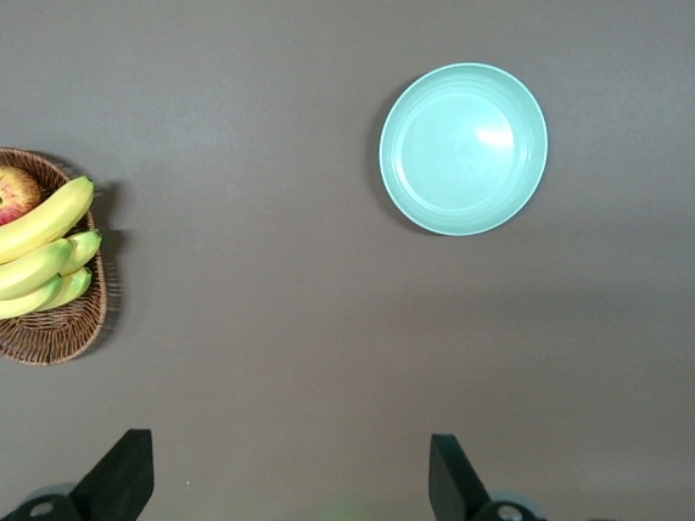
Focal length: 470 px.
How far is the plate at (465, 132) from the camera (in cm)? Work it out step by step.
Real span ≈ 19.8 cm
Edge pixels: (463, 63), (463, 234)
Span in the image = 234 - 63 = 171 px
Distance = focal length · real span / span in the image = 470 · 19.8 / 171 = 54.4 cm
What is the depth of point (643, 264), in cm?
60.8
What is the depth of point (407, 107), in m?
0.559
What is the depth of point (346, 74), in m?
0.565
